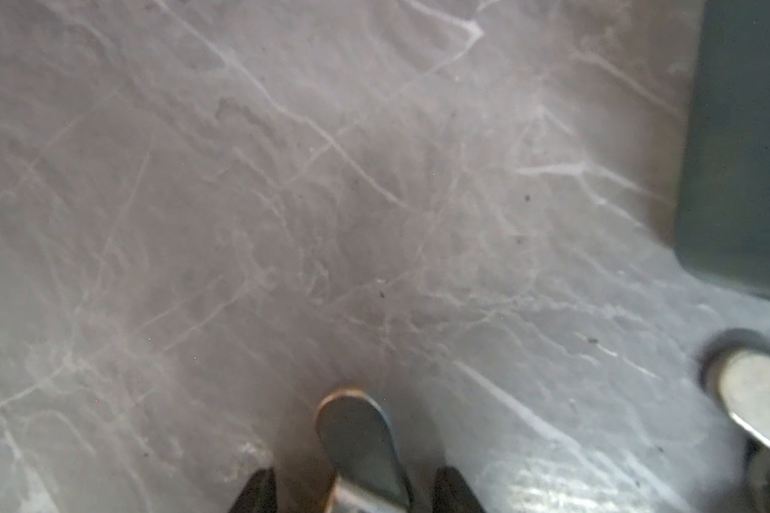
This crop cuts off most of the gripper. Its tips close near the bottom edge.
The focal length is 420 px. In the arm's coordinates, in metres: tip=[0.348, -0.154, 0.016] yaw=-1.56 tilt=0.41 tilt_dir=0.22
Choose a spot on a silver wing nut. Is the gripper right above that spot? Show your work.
Silver wing nut: at (364, 510)
Spot straight below the gripper: (350, 497)
Offset right in the image ≈ 0.004 m
Offset up in the image ≈ 0.001 m
Image right, in the arm's axes = (cos(yaw), sin(yaw)) = (cos(-1.56), sin(-1.56)) = (0.011, -1.000)
Image up, in the arm's axes = (-sin(yaw), cos(yaw)) = (1.000, 0.011)
Move = offset right * image right + offset up * image up = 0.004 * (0.011, -1.000) + 0.001 * (1.000, 0.011) = (0.001, -0.004) m
Goal = tip + move = (0.348, -0.154) + (0.001, -0.004) = (0.349, -0.158) m
Distance to move = sqrt(0.001^2 + (-0.004)^2) = 0.004 m
Lined up (within 0.02 m)? 0.004 < 0.02, so yes
